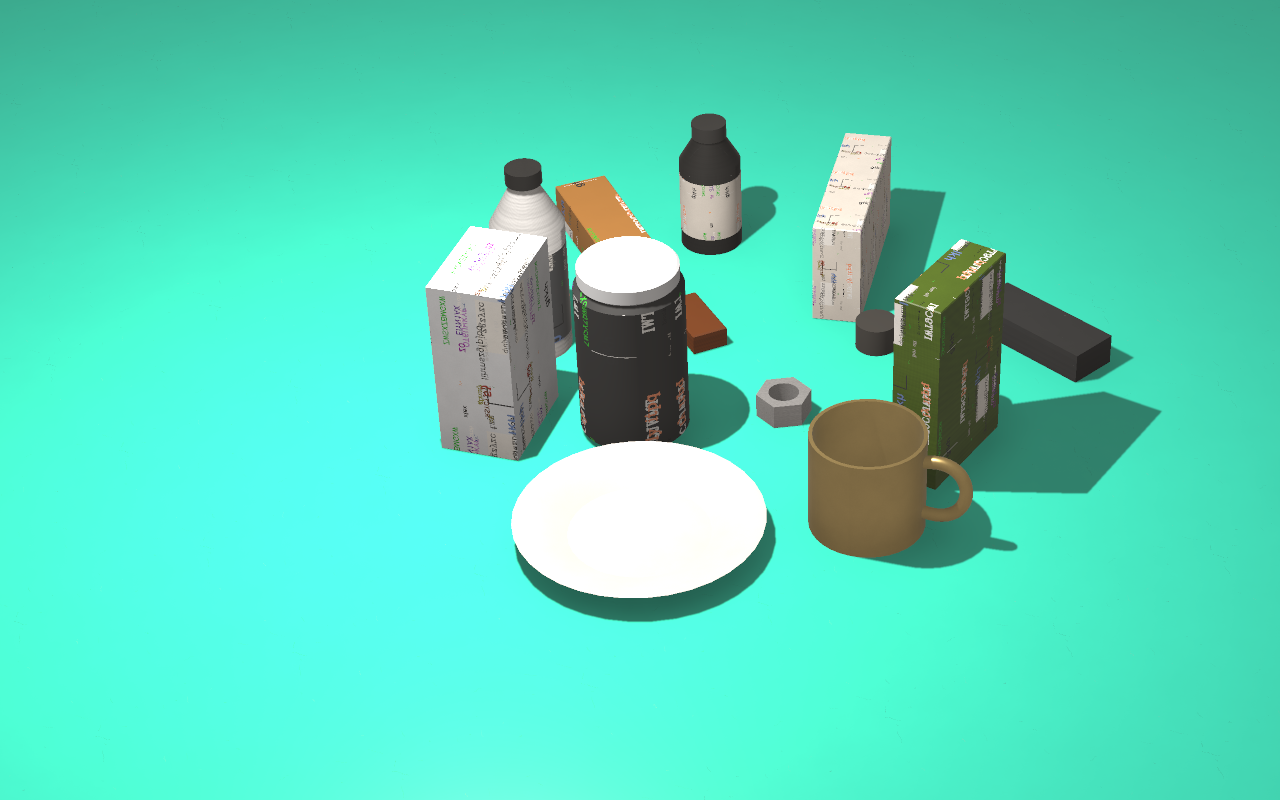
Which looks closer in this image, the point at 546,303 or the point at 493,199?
the point at 546,303

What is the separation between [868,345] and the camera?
2109 mm

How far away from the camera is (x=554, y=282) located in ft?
6.85

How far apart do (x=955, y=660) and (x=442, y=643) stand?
0.36 metres

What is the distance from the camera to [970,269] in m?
1.92

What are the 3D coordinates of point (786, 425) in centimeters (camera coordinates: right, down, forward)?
(11.6, 2.0, 203.7)

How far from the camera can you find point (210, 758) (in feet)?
5.75

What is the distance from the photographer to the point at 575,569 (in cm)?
188.6

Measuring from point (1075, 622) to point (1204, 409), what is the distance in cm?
28.7

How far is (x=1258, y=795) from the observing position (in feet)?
5.52

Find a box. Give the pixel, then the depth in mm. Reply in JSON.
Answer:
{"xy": [851, 227], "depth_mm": 2108}

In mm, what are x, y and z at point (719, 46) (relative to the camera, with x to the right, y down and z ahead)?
(79, -352, 2568)

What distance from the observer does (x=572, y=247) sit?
7.446 feet

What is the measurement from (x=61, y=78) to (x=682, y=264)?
724 mm

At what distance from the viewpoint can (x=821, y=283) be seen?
2140 mm

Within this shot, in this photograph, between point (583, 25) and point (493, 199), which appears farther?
point (583, 25)

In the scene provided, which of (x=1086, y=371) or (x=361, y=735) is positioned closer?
(x=361, y=735)

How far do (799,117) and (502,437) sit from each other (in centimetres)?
58.9
